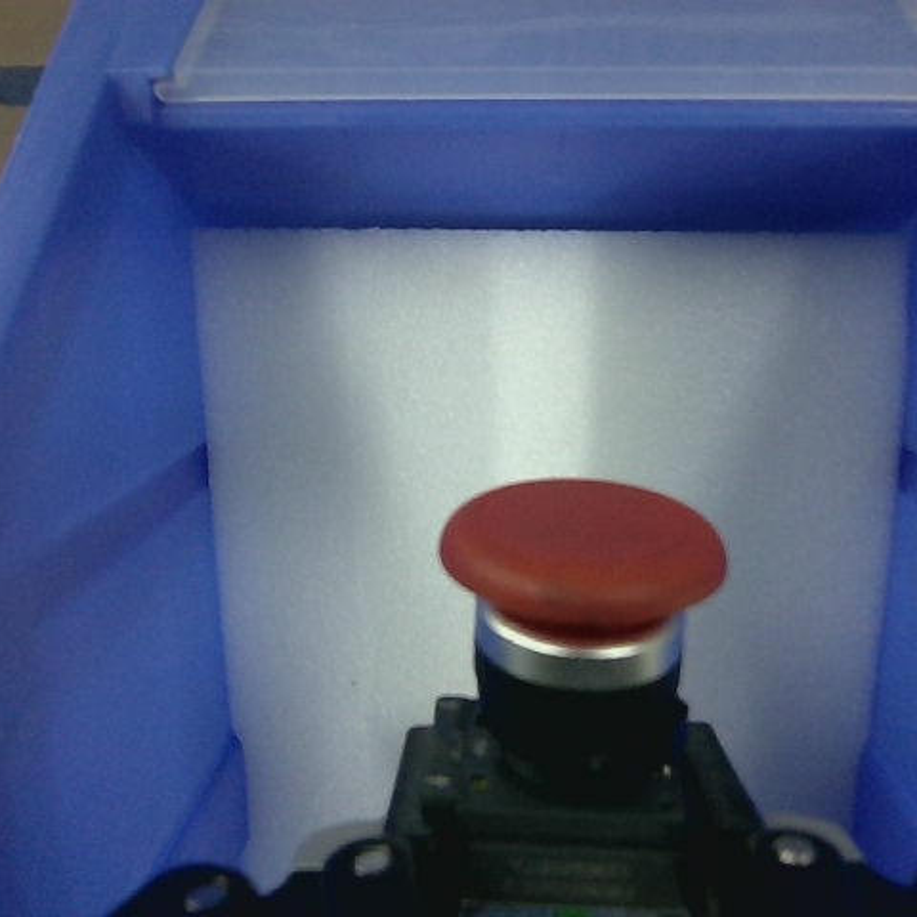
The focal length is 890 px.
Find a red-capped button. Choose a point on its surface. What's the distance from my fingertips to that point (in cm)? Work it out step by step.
Where the fingertips would meet: at (558, 778), depth ≈ 16.0 cm
Red-capped button: at (579, 562), depth ≈ 12.6 cm
Ahead = object depth − fingertip depth = 12.6 − 16.0 = -3.4 cm
Right of the fingertips ≈ 0.1 cm
Down from the fingertips ≈ -4.3 cm
Straight-line distance = √(ahead² + right² + down²) = √((-3.4)² + 0.1² + (-4.3)²) = 5.5 cm
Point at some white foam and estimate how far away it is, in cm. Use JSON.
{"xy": [394, 373], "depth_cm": 22.2}
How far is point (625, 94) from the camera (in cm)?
17.0
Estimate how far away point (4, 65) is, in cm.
23.3
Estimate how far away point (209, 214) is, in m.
0.21
